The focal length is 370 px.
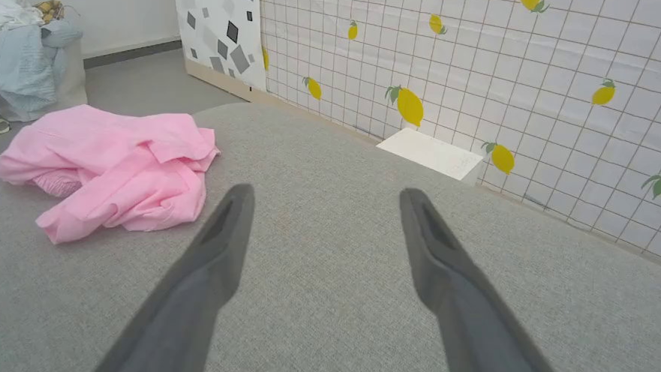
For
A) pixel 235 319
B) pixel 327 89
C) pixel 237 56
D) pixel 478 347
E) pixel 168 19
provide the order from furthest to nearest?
1. pixel 168 19
2. pixel 237 56
3. pixel 327 89
4. pixel 235 319
5. pixel 478 347

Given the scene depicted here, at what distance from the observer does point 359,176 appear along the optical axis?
1.256ft

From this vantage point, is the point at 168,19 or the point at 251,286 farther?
the point at 168,19

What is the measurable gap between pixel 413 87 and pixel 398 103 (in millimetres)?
58

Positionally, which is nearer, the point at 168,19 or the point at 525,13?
the point at 525,13

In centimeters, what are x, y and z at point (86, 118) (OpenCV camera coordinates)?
(-27.4, -7.6, 39.5)

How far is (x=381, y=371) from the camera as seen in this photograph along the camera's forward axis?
22.0 cm

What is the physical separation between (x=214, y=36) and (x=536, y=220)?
1253 mm

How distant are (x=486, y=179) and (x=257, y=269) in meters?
0.703

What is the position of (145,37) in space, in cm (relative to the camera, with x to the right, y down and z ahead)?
(-89.0, -71.4, 167.9)

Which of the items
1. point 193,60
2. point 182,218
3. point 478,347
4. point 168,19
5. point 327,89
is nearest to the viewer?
point 478,347

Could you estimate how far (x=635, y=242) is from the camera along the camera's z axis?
27.64 inches

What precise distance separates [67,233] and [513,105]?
2.490 feet

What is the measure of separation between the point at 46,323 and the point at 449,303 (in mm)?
274

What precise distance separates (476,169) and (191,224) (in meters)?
0.667

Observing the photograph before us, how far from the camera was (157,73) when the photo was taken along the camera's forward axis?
152.1cm

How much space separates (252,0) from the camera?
1.074m

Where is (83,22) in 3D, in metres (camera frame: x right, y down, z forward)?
(-1.057, -0.701, 1.469)

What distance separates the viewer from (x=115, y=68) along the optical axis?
156.8cm

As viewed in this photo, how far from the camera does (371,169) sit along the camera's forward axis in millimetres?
395

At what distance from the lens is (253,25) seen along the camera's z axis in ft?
3.686

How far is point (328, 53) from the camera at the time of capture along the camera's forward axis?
0.981m

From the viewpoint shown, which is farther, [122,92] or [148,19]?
[148,19]
